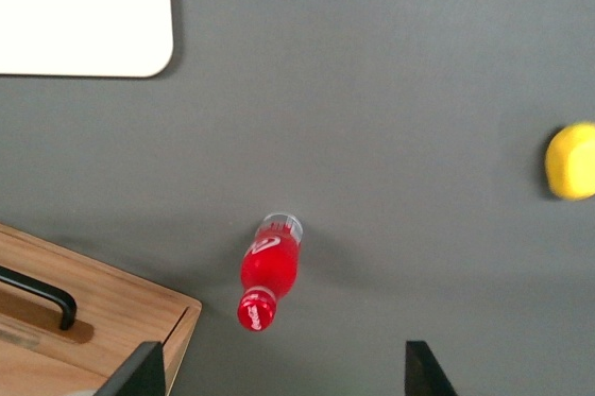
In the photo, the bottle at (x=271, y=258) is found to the left of the gripper.
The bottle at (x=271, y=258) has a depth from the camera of 37.0 centimeters.
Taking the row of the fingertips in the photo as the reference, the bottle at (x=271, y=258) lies above it.
